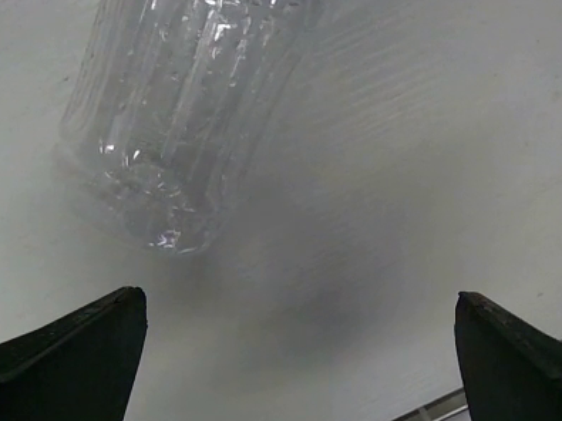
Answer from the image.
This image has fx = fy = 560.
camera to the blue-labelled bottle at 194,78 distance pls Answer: 21.0 cm, roughly.
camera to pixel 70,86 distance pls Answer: 20.6 cm, roughly.
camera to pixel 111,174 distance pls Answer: 22.2 cm, roughly.
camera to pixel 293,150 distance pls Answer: 22.6 cm, roughly.
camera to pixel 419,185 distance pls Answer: 23.9 cm, roughly.
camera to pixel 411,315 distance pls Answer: 26.8 cm, roughly.
